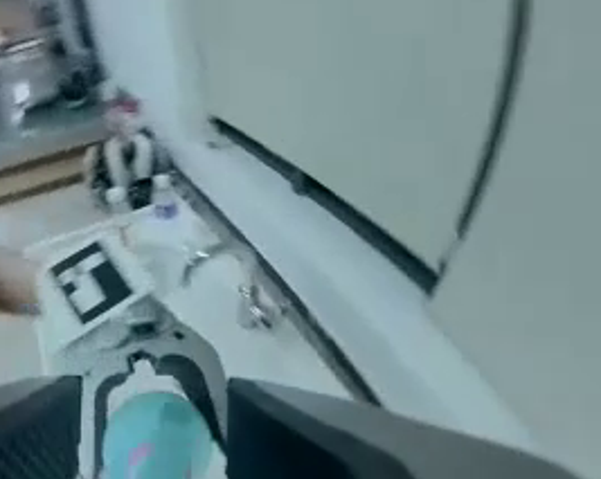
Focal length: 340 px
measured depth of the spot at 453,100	3 ft
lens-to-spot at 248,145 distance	7 ft
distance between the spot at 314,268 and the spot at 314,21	3 ft
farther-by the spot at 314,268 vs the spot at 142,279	4 ft
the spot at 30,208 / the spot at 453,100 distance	8 ft
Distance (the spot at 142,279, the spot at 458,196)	4 ft
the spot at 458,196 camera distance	4 ft
